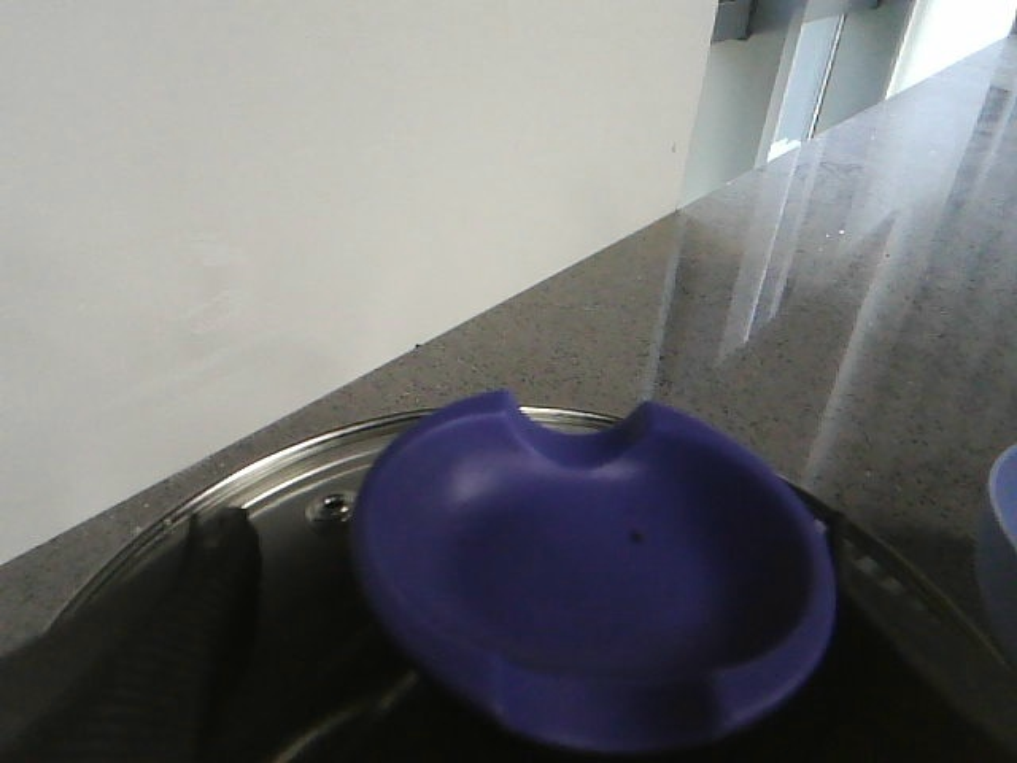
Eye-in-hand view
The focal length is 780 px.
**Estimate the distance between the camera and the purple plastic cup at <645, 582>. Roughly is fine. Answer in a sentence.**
From the lens, the purple plastic cup at <645, 582> is about 90 millimetres away.

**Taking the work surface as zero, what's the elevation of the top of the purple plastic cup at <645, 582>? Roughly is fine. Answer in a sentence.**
The top of the purple plastic cup at <645, 582> is 208 millimetres above the work surface.

